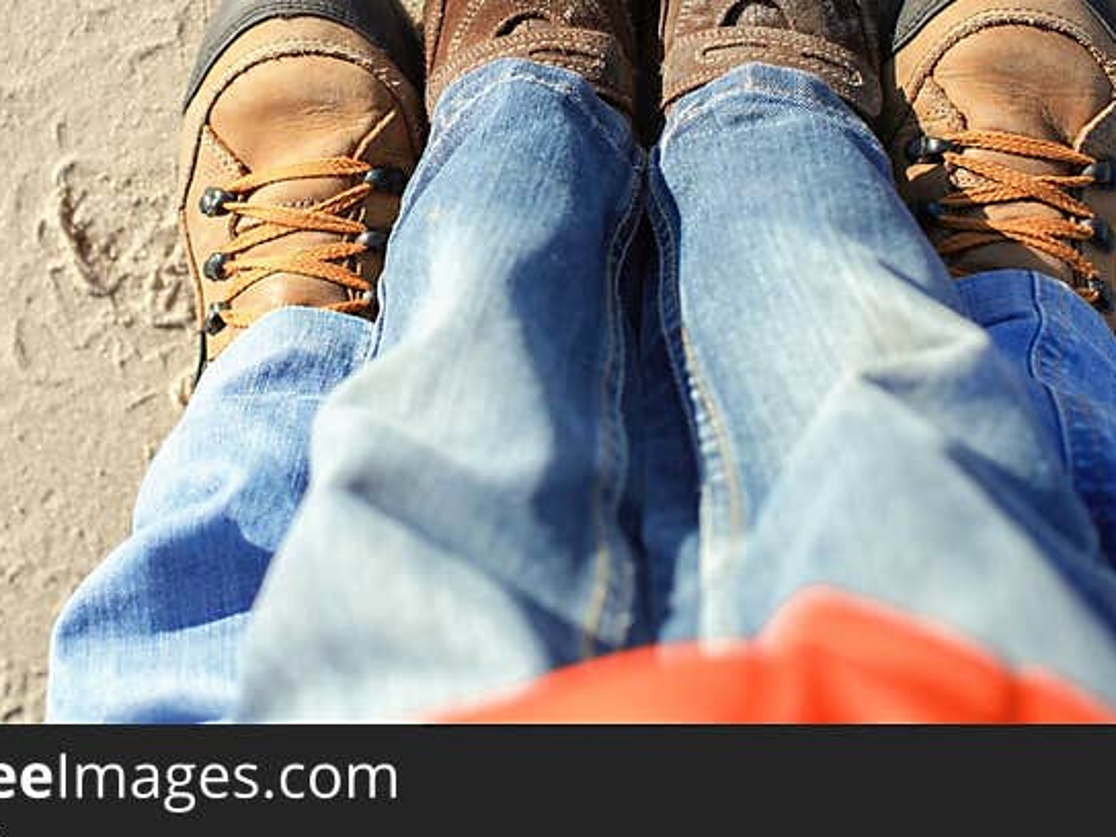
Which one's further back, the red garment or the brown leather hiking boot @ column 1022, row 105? The brown leather hiking boot.
